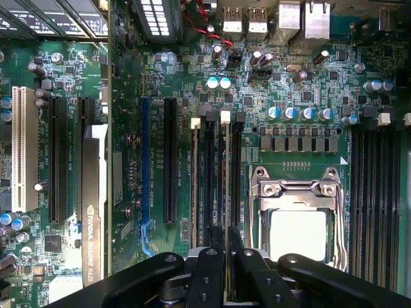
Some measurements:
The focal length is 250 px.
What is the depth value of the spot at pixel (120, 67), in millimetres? roughly 128 millimetres
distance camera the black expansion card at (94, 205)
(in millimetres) roughly 119 millimetres
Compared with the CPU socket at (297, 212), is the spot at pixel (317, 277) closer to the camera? yes
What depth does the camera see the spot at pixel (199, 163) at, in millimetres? roughly 188 millimetres
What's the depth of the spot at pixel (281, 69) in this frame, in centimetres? roughly 19.2 centimetres
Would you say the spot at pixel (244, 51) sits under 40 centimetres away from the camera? yes
